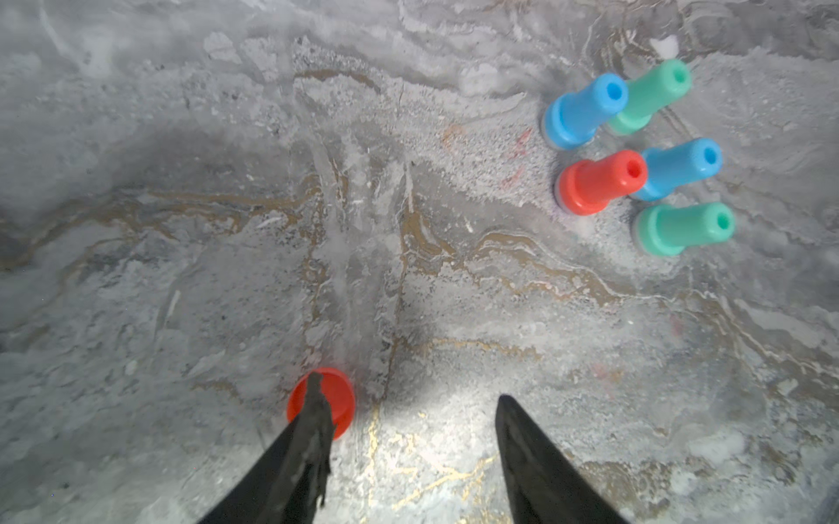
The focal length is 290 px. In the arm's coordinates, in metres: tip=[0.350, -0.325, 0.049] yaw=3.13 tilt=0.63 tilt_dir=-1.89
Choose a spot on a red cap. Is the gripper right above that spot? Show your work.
Red cap: pixel (340, 399)
Going straight down, the gripper lands at: (396, 380)
Gap right in the image ≈ -0.024 m
Gap up in the image ≈ -0.003 m
Image right, in the arm's axes = (cos(yaw), sin(yaw)) = (cos(3.13), sin(3.13)) = (-1.000, 0.012)
Image up, in the arm's axes = (-sin(yaw), cos(yaw)) = (-0.012, -1.000)
Move = gap right * image right + gap up * image up = -0.024 * (-1.000, 0.012) + (-0.003) * (-0.012, -1.000) = (0.024, 0.003) m
New position = tip + move = (0.350, -0.325) + (0.024, 0.003) = (0.374, -0.322) m
Distance to move = sqrt(0.024^2 + 0.003^2) = 0.024 m
Lined up (within 0.02 m)? 0.024 >= 0.02, so no
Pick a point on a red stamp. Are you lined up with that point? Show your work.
Red stamp: pixel (599, 181)
Going straight down, the gripper lands at: (396, 380)
Gap right in the image ≈ 0.088 m
Gap up in the image ≈ 0.082 m
Image right, in the arm's axes = (cos(yaw), sin(yaw)) = (cos(3.13), sin(3.13)) = (-1.000, 0.012)
Image up, in the arm's axes = (-sin(yaw), cos(yaw)) = (-0.012, -1.000)
Move = gap right * image right + gap up * image up = 0.088 * (-1.000, 0.012) + 0.082 * (-0.012, -1.000) = (-0.089, -0.081) m
New position = tip + move = (0.350, -0.325) + (-0.089, -0.081) = (0.261, -0.406) m
Distance to move = sqrt((-0.089)^2 + (-0.081)^2) = 0.120 m
Lined up (within 0.02 m)? 0.120 >= 0.02, so no
